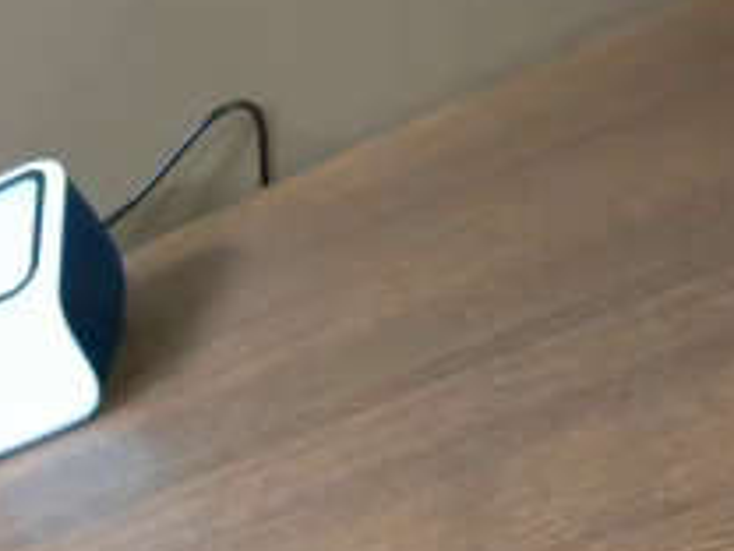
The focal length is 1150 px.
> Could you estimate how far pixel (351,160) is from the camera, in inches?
It's about 24.9 inches away.
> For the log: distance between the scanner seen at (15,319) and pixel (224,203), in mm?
Roughly 178 millimeters.
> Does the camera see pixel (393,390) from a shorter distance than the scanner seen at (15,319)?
Yes.
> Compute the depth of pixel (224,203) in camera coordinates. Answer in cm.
The depth is 67.2 centimeters.
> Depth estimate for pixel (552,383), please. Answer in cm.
I'd say 40.5 centimeters.
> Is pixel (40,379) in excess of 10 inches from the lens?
Yes.
